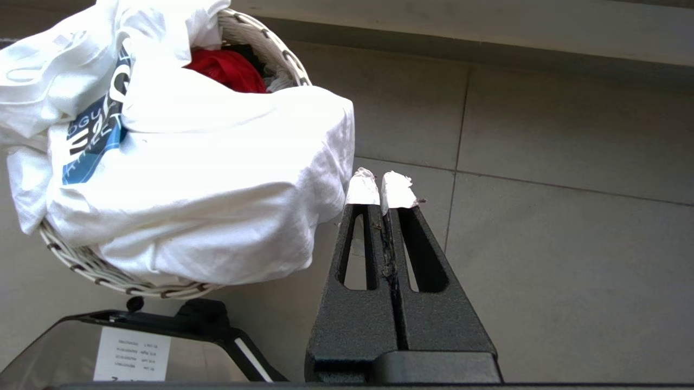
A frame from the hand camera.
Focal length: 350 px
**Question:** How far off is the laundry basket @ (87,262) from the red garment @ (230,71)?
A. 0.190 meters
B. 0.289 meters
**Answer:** B

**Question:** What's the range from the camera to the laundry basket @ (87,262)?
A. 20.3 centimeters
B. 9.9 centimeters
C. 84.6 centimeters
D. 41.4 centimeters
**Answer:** D

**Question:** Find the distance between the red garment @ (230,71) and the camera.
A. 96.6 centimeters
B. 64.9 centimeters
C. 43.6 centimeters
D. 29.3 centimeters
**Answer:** C

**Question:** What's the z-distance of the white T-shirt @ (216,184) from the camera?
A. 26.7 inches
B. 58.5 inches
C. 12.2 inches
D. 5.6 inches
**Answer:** C

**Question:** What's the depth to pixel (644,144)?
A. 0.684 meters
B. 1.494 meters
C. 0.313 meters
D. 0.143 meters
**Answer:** A

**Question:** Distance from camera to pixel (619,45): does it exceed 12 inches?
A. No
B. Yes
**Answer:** B

